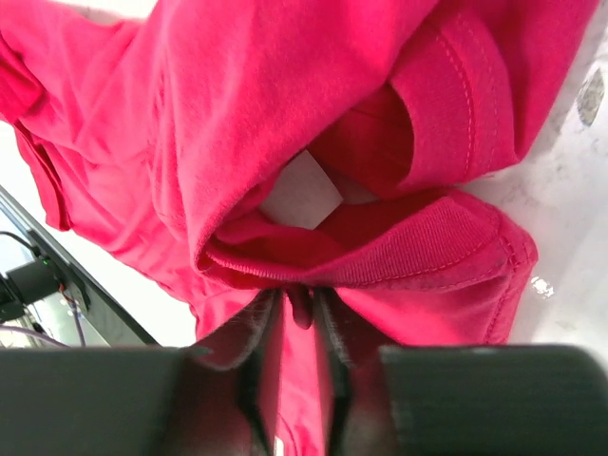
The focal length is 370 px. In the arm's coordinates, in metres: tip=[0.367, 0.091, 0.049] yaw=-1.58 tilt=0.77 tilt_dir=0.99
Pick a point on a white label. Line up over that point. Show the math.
White label: at (305, 197)
Going straight down, the gripper lands at: (348, 244)
Gap right in the picture ~ -0.013 m
Gap up in the picture ~ 0.026 m
Picture right, in the arm's axes = (cos(yaw), sin(yaw)) = (cos(-1.58), sin(-1.58)) = (-0.009, -1.000)
Picture up, in the arm's axes = (-sin(yaw), cos(yaw)) = (1.000, -0.009)
Move = gap right * picture right + gap up * picture up = -0.013 * (-0.009, -1.000) + 0.026 * (1.000, -0.009) = (0.026, 0.013) m
Goal = tip + move = (0.367, 0.091) + (0.026, 0.013) = (0.393, 0.104) m
Distance to move = sqrt(0.026**2 + 0.013**2) = 0.029 m
Lined up before the move (within 0.02 m)? 0.029 >= 0.02, so no
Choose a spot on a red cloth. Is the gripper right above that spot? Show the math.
Red cloth: at (159, 182)
Going straight down, the gripper lands at: (348, 244)
Gap right in the picture ~ -0.082 m
Gap up in the picture ~ 0.024 m
Picture right, in the arm's axes = (cos(yaw), sin(yaw)) = (cos(-1.58), sin(-1.58)) = (-0.009, -1.000)
Picture up, in the arm's axes = (-sin(yaw), cos(yaw)) = (1.000, -0.009)
Move = gap right * picture right + gap up * picture up = -0.082 * (-0.009, -1.000) + 0.024 * (1.000, -0.009) = (0.025, 0.082) m
Goal = tip + move = (0.367, 0.091) + (0.025, 0.082) = (0.392, 0.173) m
Distance to move = sqrt(0.025**2 + 0.082**2) = 0.086 m
Lined up (within 0.02 m)? 0.086 >= 0.02, so no
